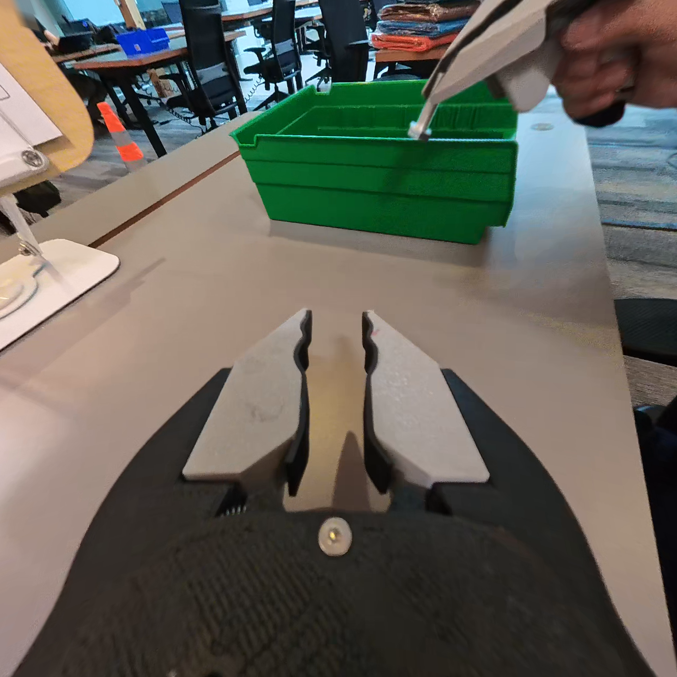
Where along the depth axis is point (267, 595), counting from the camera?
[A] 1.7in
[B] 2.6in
A

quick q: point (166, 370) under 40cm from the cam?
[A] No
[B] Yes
B

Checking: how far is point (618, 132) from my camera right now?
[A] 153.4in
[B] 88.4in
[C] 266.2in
B

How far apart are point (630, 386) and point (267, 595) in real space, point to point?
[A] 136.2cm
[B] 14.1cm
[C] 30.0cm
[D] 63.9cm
A

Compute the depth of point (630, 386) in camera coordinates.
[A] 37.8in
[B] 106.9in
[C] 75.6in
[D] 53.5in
A

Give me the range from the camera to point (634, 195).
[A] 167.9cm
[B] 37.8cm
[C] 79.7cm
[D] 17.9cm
A

